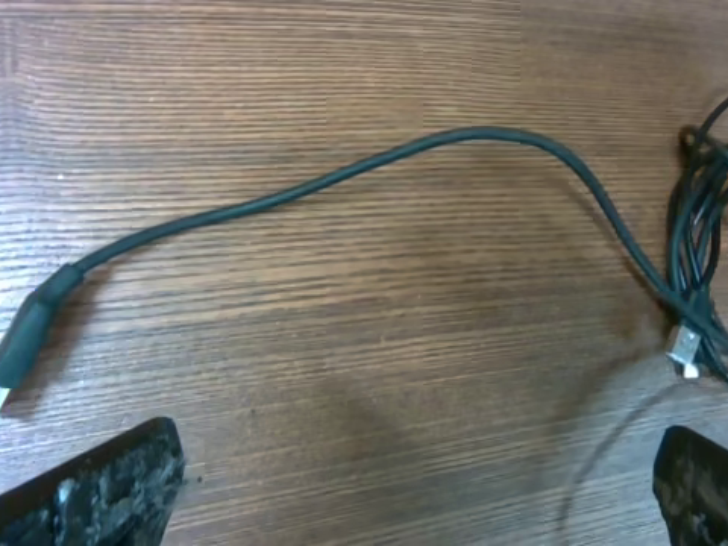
Operator: Is the plug seen at x=9, y=364 located on the left relative to the gripper in this image? Reply YES or NO.
Robot: YES.
Operator: remaining fingertip advance to the plug seen at x=9, y=364, in mm?
Robot: About 43 millimetres.
